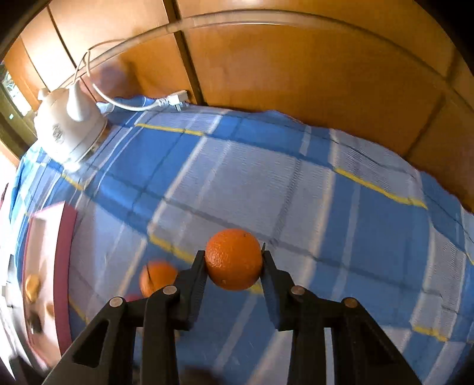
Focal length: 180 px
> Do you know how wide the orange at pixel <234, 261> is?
3.3 centimetres
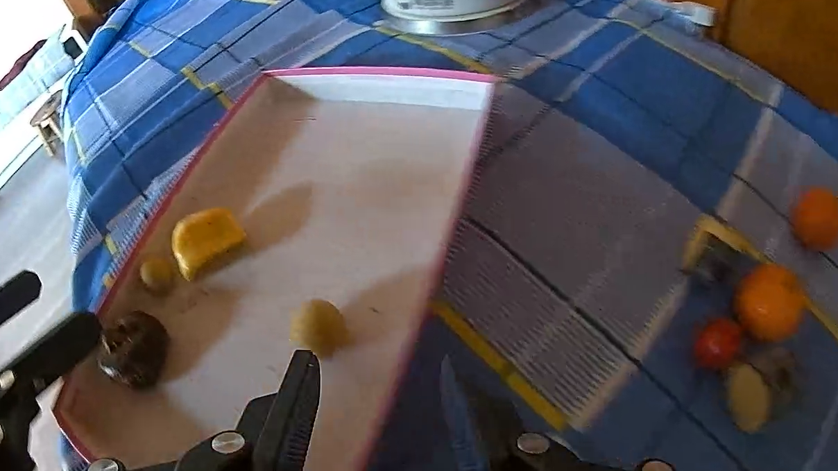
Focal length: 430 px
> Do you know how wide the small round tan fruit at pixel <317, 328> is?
2.6 centimetres
